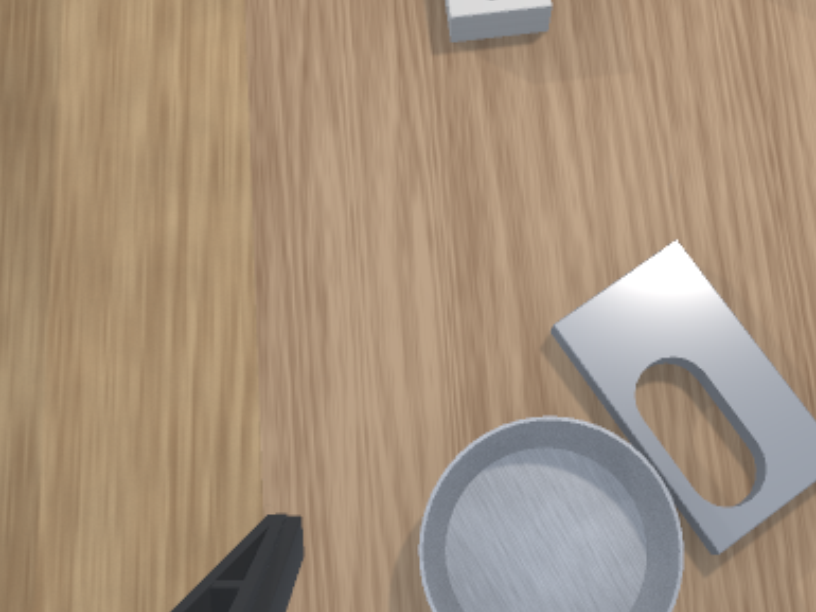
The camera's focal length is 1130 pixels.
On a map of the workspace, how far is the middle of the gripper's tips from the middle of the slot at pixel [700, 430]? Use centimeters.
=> 9
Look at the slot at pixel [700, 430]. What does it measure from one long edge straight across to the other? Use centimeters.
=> 3
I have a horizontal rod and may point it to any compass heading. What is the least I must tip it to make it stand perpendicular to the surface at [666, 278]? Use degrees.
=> 90
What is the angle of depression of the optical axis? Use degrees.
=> 77
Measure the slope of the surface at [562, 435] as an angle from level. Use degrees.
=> 73
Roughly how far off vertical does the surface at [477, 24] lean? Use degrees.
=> 1
